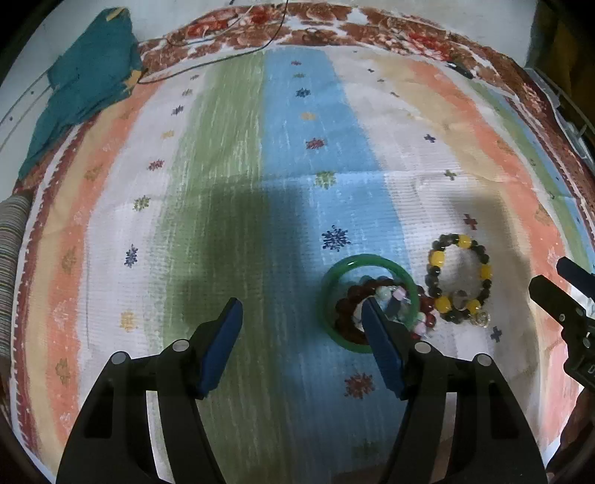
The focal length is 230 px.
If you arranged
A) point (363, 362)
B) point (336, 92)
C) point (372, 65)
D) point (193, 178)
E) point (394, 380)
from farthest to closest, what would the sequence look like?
point (372, 65) > point (336, 92) > point (193, 178) > point (363, 362) > point (394, 380)

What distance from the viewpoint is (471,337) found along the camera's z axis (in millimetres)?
144

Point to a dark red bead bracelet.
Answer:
[347, 300]

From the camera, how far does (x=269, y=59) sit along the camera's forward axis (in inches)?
12.89

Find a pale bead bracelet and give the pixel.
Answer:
(386, 292)

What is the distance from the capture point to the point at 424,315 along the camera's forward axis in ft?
0.494

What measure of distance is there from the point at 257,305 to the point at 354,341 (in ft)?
0.242

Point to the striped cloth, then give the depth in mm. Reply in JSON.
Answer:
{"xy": [222, 209], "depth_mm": 192}

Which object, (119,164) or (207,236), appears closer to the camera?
(207,236)

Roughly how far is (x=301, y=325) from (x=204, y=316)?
0.072 metres

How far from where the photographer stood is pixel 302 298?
162 mm

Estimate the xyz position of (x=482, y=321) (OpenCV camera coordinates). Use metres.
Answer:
(0.161, 0.067, 0.148)

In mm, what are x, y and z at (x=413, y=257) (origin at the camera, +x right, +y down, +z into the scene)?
(93, 10, 173)

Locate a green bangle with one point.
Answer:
[336, 274]

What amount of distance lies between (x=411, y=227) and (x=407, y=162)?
8.0 cm

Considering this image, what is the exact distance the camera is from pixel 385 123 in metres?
0.241

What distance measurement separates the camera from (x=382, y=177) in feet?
0.672

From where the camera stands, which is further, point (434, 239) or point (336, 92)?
point (336, 92)

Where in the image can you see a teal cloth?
[85, 89]

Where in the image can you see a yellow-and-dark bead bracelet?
(461, 277)

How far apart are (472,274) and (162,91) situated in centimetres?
53.7

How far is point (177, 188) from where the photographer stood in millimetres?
201

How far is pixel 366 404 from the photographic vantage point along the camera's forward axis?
0.427ft
